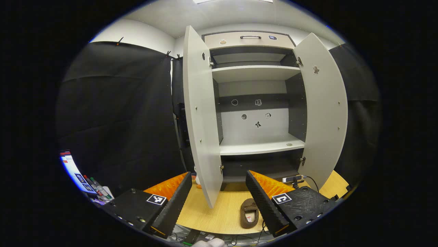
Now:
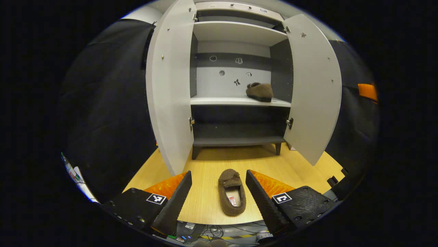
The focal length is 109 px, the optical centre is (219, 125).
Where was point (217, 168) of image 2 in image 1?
[240, 197]
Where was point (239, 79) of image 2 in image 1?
[260, 121]
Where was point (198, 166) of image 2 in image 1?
[226, 196]
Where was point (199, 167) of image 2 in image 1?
[226, 197]
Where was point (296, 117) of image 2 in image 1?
[308, 154]
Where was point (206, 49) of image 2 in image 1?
[227, 92]
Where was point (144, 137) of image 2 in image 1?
[174, 168]
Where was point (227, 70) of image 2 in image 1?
[248, 113]
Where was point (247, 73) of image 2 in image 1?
[267, 114]
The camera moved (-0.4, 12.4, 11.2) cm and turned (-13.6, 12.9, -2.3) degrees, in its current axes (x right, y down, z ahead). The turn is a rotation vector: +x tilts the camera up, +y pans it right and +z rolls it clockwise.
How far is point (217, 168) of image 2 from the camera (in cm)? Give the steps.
Same point in image 1: (240, 197)
Lens distortion: too large to triangulate
Depth ~ 45.3 cm
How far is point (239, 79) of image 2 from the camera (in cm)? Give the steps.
Same point in image 1: (260, 121)
Lens distortion: too large to triangulate
Depth ~ 63.3 cm
